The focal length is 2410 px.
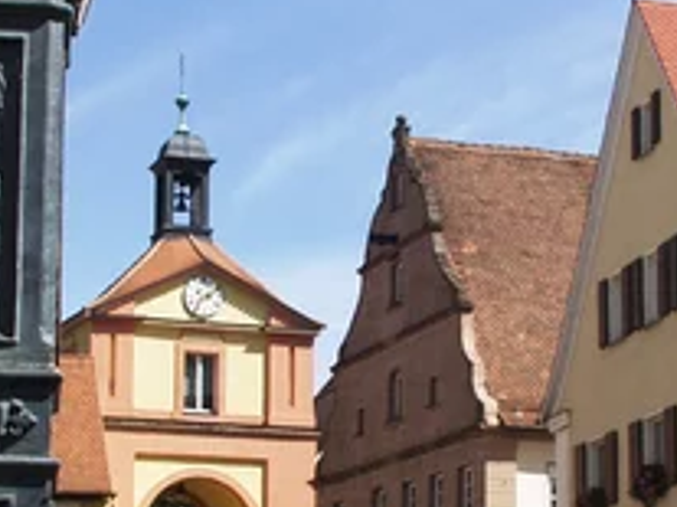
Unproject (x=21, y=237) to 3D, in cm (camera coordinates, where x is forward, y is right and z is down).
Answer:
(919, -121, -6)

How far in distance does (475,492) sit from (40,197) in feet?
114

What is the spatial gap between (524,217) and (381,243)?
3.51 meters

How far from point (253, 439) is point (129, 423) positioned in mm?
3049

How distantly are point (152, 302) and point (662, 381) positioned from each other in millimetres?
25763

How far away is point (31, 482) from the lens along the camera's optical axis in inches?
352

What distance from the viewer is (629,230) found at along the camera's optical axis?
119 feet

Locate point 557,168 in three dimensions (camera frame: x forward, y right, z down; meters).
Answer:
(48.58, 4.42, -1.71)

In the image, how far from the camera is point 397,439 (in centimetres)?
4844

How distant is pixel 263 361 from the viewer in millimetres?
59472

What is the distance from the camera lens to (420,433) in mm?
46874

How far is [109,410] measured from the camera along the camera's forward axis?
58.1 m

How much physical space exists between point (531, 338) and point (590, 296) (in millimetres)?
6967

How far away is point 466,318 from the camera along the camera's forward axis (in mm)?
44482

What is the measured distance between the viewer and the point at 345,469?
173 ft

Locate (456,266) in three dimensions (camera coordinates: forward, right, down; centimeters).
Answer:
(4540, 222, 25)

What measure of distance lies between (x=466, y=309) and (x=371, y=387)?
21.7 feet

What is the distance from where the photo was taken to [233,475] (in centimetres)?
5853
